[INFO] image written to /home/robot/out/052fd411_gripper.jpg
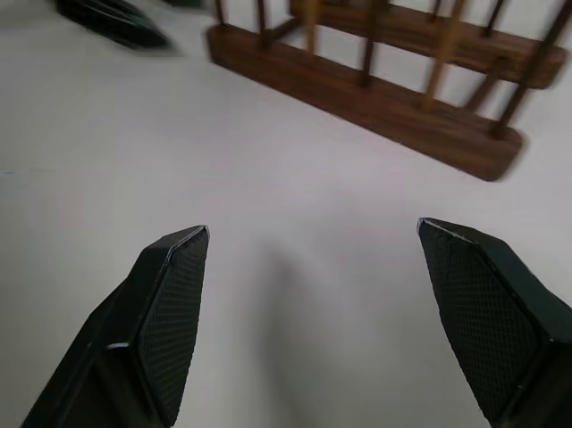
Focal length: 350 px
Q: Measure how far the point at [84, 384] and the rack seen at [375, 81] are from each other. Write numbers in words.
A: twenty centimetres
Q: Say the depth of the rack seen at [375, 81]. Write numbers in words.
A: twenty-one centimetres
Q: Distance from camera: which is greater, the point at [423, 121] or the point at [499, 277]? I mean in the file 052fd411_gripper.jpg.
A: the point at [423, 121]
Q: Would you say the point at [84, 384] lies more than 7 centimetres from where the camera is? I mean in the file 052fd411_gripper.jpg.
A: nope
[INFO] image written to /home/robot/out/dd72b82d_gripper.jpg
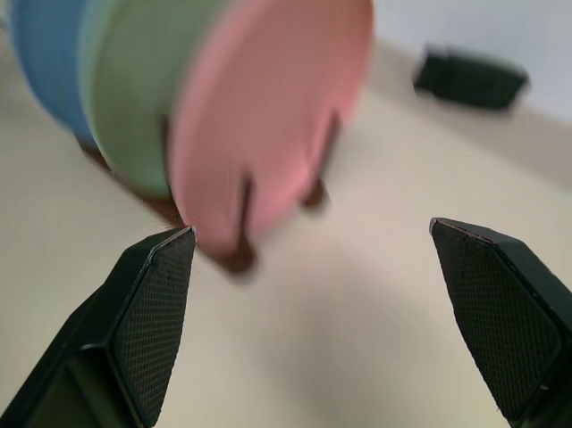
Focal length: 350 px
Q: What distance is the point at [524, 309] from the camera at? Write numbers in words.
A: six centimetres
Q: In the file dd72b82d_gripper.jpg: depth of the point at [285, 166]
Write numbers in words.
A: twenty-eight centimetres
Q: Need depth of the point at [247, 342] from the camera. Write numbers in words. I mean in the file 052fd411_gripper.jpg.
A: fourteen centimetres
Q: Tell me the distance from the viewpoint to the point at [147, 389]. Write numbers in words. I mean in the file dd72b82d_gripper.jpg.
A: seven centimetres
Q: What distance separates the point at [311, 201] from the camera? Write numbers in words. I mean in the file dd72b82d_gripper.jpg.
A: thirty-three centimetres
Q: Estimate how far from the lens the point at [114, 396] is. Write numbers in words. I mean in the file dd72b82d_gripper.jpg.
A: six centimetres
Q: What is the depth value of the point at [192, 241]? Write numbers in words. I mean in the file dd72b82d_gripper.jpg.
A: ten centimetres
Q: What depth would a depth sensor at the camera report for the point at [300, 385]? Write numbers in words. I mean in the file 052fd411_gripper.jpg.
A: thirteen centimetres
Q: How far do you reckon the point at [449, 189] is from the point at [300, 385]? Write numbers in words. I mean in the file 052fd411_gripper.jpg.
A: twelve centimetres
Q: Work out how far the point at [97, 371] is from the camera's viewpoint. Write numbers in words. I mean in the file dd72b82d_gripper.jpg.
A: six centimetres
